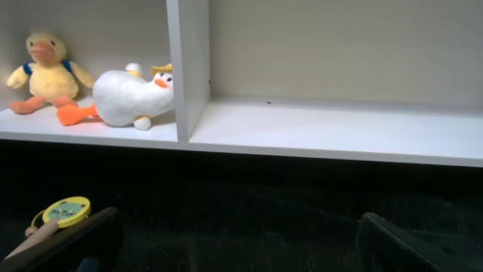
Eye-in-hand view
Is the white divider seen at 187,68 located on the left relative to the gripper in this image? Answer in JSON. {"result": true}
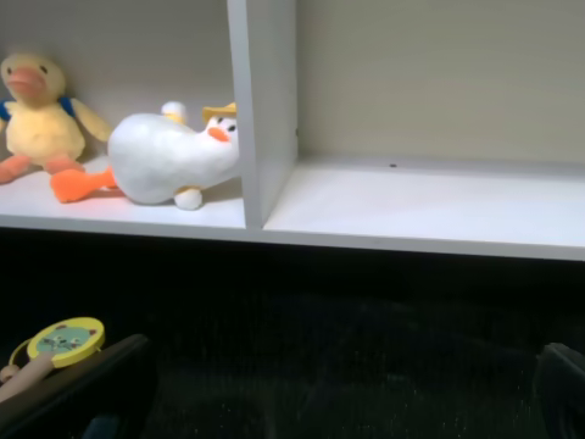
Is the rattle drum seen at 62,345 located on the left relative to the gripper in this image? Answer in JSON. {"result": true}
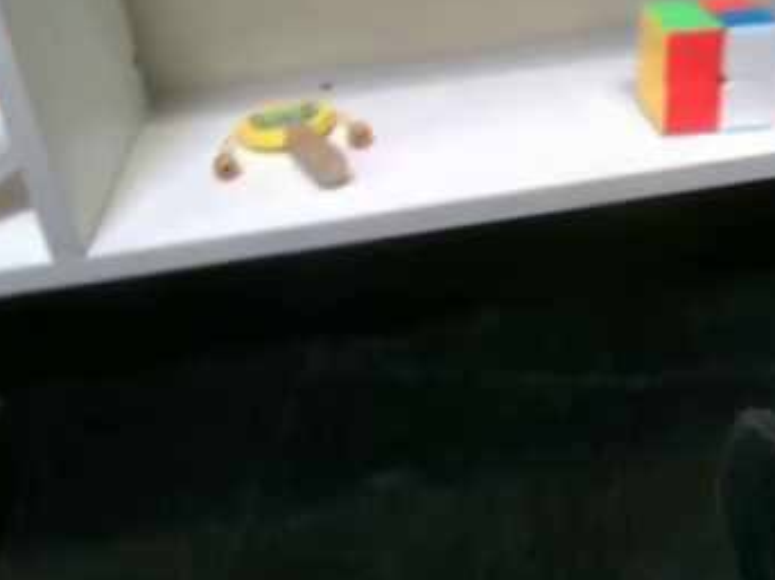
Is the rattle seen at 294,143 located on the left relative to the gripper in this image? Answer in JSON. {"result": true}
